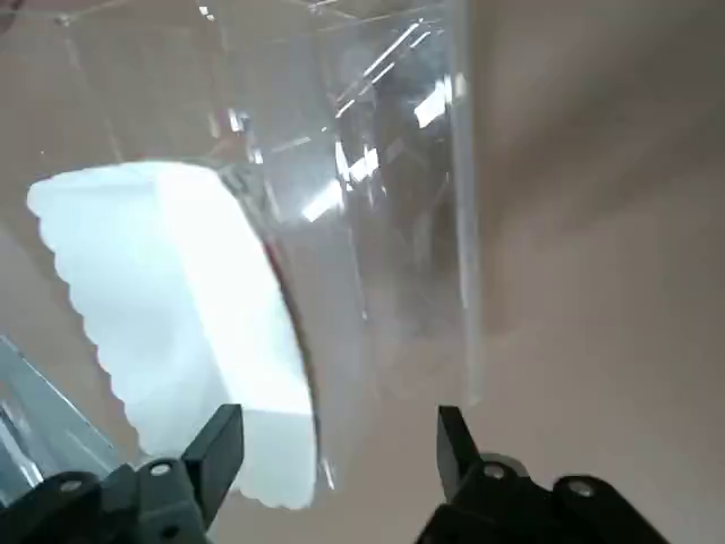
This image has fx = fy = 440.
Judge whether pixel (469, 88) lies more than 10 centimeters away from the camera.
[a] No [b] Yes
Answer: [b]
Who's closer to the camera, pixel (642, 391) or pixel (11, 235)?
[a] pixel (11, 235) [b] pixel (642, 391)
Answer: [b]
Measure the straight-line distance from pixel (67, 506) to pixel (230, 338).
[a] 4.6 centimeters [b] 7.5 centimeters [c] 2.8 centimeters [d] 12.2 centimeters
Answer: [d]
whether pixel (230, 338) is farther from the viewer than pixel (468, 125)
[a] Yes [b] No
Answer: [b]
At what distance from the camera does pixel (67, 506) appear?
[a] 2.0 centimeters [b] 4.3 centimeters [c] 9.2 centimeters
Answer: [c]
Depth estimate for pixel (486, 424), please.
[a] 37.0 centimeters [b] 20.0 centimeters
Answer: [a]
What's the spatial distance between pixel (486, 424) and pixel (468, 125)?
[a] 40.3 centimeters [b] 24.3 centimeters
Answer: [b]
Length of the straight line joining pixel (642, 391) and pixel (469, 88)?
[a] 24.6 centimeters [b] 82.6 centimeters [c] 45.0 centimeters
Answer: [a]
